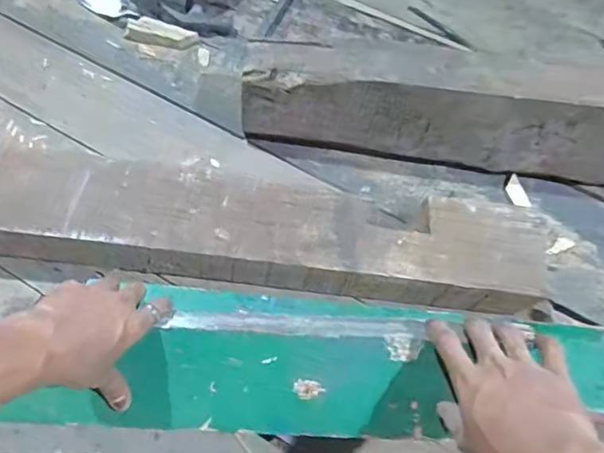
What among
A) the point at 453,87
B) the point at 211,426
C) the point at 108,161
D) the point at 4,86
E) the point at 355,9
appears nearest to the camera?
the point at 211,426

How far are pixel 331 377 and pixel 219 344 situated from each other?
110 millimetres

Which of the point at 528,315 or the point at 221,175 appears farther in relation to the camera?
the point at 528,315

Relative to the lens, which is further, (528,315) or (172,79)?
(172,79)

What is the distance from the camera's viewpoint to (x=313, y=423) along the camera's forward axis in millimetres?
513

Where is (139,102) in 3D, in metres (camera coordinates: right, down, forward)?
(-0.251, -0.191, 0.809)

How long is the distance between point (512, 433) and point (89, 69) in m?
0.751

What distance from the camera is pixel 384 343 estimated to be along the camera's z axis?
1.660 feet

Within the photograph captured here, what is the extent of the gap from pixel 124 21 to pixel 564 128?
66.6cm

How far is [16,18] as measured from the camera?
0.847 metres

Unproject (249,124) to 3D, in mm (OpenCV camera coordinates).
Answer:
(-74, -142, 743)

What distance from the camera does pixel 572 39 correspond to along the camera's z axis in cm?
97.2

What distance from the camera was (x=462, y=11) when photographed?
995 millimetres

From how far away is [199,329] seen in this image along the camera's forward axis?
1.602ft

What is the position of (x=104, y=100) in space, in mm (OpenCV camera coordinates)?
(-303, -194, 800)

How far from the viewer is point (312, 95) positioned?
27.57 inches

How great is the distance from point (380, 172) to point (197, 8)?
0.426m

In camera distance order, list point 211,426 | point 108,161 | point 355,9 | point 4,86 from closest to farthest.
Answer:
point 211,426 → point 108,161 → point 4,86 → point 355,9

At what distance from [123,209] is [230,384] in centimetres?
23.7

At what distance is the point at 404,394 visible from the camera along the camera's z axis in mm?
515

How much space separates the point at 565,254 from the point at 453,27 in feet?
1.475

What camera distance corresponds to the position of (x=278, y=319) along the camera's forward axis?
53.5 cm

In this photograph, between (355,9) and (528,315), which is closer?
(528,315)
